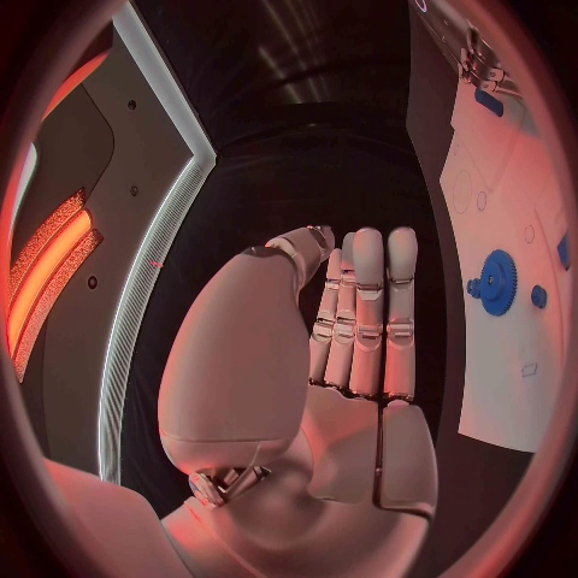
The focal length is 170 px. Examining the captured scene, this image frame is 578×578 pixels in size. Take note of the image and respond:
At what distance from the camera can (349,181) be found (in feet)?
2.470

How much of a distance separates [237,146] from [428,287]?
1678 mm

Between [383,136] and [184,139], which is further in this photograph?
[184,139]

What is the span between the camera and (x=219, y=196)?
3.616 feet

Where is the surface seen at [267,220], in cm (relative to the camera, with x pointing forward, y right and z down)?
(85.0, -12.6, -29.9)

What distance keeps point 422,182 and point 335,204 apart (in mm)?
491

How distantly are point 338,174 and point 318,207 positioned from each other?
0.218 m

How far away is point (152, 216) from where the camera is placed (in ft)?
3.518

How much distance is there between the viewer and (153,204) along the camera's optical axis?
107.1cm

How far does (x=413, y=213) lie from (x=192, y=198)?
171.6cm

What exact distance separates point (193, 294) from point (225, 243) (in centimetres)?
31.2

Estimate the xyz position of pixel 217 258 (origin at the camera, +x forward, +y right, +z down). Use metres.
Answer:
(0.903, -0.434, -0.151)

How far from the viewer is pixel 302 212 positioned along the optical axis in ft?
2.590

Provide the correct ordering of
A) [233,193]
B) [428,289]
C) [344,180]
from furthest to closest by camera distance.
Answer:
[233,193], [344,180], [428,289]

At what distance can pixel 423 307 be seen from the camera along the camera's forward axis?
48.9 centimetres

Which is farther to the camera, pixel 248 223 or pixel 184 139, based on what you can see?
pixel 184 139

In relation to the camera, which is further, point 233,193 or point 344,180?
point 233,193

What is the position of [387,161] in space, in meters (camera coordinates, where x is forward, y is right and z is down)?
(0.715, 0.530, -0.570)

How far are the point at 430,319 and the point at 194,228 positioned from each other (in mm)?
1472

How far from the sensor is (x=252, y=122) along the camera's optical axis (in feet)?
3.577

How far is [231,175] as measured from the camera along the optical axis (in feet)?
3.748

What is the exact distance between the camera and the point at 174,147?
3.743ft

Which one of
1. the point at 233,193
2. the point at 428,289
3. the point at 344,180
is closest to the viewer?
the point at 428,289
